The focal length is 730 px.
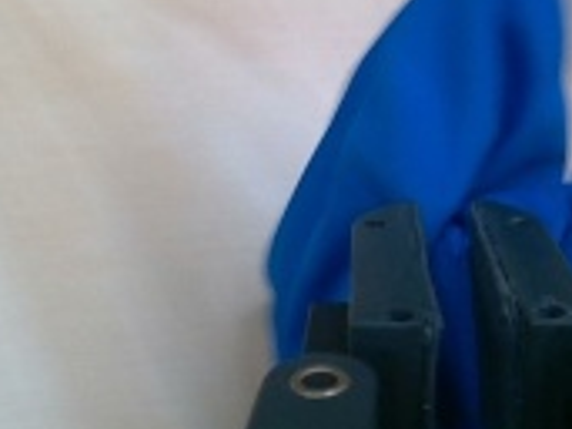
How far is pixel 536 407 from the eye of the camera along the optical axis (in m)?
0.074

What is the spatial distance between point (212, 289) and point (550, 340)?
111 millimetres

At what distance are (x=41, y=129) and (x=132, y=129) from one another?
0.071 feet

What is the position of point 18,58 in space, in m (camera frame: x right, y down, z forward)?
(-0.069, -0.041, 0.201)

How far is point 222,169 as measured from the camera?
191 millimetres

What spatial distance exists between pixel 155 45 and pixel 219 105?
0.026 meters

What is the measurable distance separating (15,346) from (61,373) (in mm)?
12

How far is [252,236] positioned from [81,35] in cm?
7.7

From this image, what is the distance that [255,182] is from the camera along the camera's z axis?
19.0 cm

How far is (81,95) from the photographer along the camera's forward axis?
19.7 cm

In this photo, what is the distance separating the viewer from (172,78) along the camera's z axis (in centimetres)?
20.4

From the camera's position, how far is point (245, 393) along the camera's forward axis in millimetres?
162

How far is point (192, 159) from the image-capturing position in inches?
7.54

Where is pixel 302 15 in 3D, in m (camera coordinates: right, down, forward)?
(0.006, -0.061, 0.222)

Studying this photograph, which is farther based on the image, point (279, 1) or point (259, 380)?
point (279, 1)

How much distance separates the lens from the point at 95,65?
0.666 feet

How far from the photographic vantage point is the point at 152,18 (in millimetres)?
214

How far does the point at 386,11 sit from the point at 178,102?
74 millimetres

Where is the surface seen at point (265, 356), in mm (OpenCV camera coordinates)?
(-4, 32, 167)
